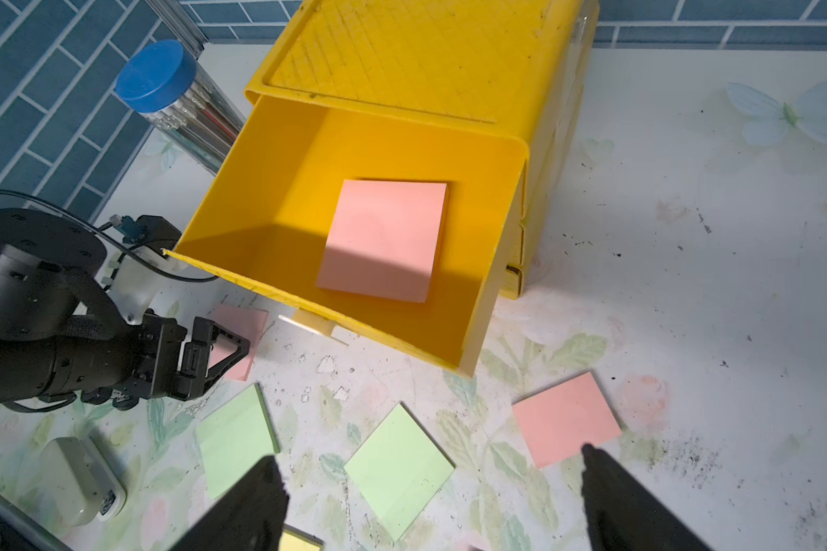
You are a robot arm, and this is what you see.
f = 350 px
What is the fingertip distance to the blue lid near 157,74, in centimeters? Format: JSON
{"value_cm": 36.7}

How far do I shift left or right to line up with the pale yellow sticky note near 297,549, in centimeters? Format: JSON Positive means right.
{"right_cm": -12.2}

Is the light green sticky note near 398,468 within a radius of 14 centimeters around the gripper fingertips? Format: JSON
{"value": false}

What's the approach distance from the fingertips to the pale yellow sticky note near 297,549, in centimeters? Format: JSON
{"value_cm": 11.9}

